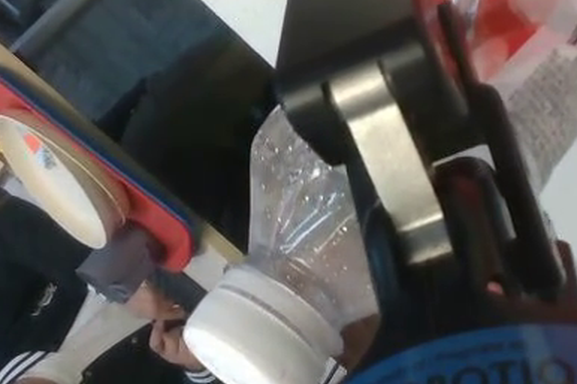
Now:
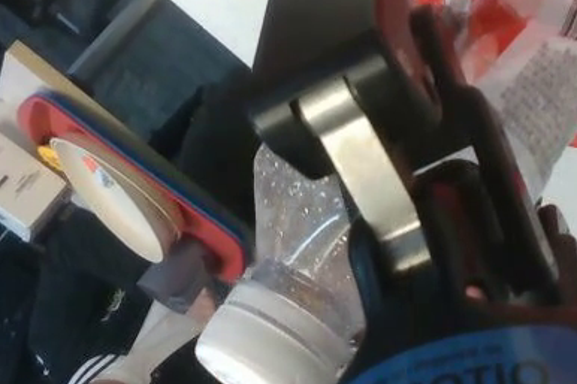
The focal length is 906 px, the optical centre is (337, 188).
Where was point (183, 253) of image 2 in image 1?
[126, 239]
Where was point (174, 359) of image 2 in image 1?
[107, 357]
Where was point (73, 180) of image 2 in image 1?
[13, 161]
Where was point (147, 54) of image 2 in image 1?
[84, 48]
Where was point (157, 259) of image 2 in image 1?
[100, 244]
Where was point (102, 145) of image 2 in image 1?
[47, 123]
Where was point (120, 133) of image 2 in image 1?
[66, 111]
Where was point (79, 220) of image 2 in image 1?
[11, 211]
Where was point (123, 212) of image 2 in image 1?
[64, 197]
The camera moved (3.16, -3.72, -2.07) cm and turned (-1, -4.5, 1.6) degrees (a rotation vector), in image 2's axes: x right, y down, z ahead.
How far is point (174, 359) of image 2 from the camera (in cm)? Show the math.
Match in image 1: (107, 357)
Lens distortion: small
With the camera's turn undone = (107, 357) rotated by (1, 4.5, -1.6) degrees = (186, 343)
Disparity in y = 343 − 359 = -16 px
Pixels from centre = 343 − 188 = 155 px
Depth = (focal length × move down − pixels from centre × move ahead) ÷ disparity = (906 × (-3.72) − 155 × (-2.07)) ÷ (-16) = (-3370.32 − (-320.85)) ÷ (-16) = -3049.47 ÷ (-16) = 190.6 cm
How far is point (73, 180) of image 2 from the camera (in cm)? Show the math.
Match in image 1: (13, 161)
Lens distortion: small
With the camera's turn undone = (13, 161) rotated by (1, 4.5, -1.6) degrees = (90, 154)
Disparity in y = 154 − 180 = -26 px
Pixels from centre = 154 − 188 = -34 px
Depth = (focal length × move down − pixels from centre × move ahead) ÷ disparity = (906 × (-3.72) − (-34) × (-2.07)) ÷ (-26) = (-3370.32 − 70.38) ÷ (-26) = -3440.7 ÷ (-26) = 132.3 cm
